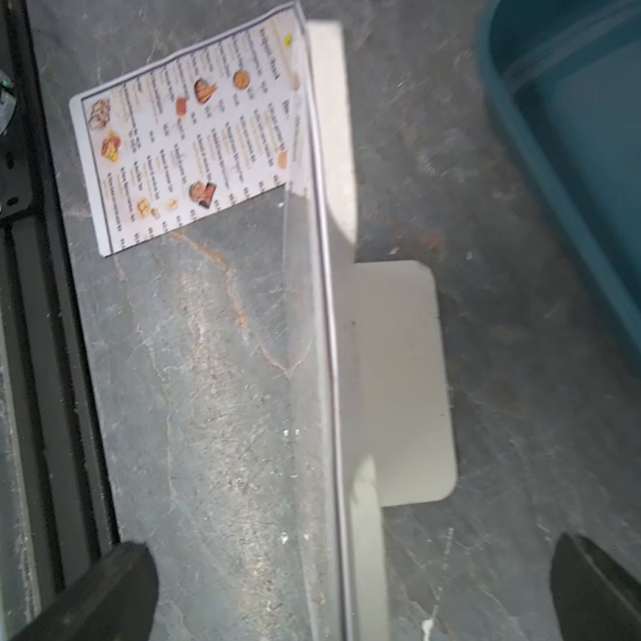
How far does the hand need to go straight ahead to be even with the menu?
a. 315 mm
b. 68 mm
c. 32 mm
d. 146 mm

a

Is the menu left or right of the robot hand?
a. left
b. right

a

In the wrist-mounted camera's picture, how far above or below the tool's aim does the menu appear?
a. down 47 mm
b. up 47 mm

b

